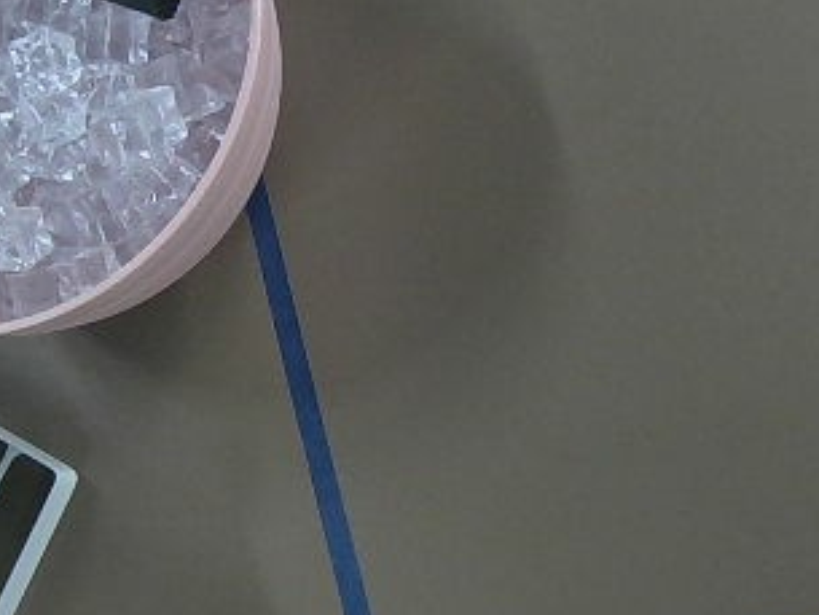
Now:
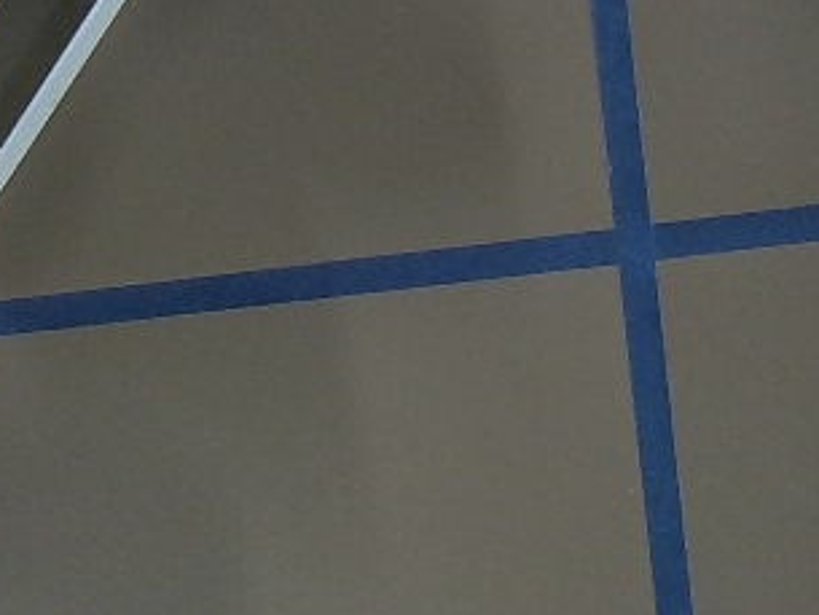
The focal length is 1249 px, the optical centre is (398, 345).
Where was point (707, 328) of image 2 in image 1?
out of view
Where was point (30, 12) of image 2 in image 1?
out of view
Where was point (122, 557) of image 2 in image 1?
out of view
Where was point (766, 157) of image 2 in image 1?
out of view
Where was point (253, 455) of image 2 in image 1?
out of view
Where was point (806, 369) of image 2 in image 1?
out of view
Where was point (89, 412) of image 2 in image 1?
out of view
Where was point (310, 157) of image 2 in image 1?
out of view
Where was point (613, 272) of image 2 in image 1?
out of view
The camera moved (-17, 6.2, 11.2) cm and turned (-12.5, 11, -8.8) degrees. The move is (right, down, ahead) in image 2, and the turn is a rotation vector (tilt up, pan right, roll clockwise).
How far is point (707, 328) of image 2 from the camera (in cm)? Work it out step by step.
In image 1: out of view, so can't triangulate
Depth by eye ≈ 34.3 cm
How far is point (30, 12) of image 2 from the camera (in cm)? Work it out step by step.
In image 1: out of view, so can't triangulate
Depth by eye ≈ 34.9 cm
